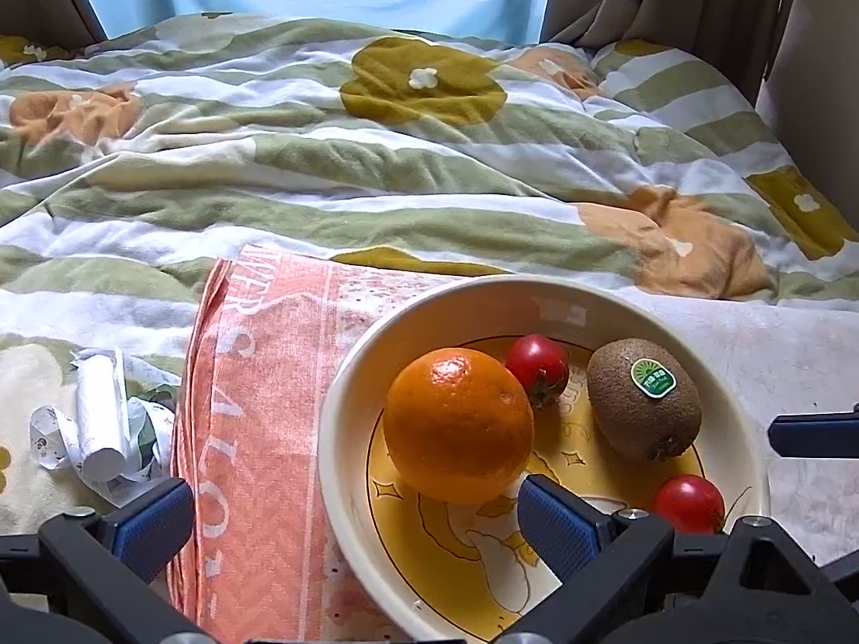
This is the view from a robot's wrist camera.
the small orange fruit seen at (459, 417) est. width (meters) ... 0.058
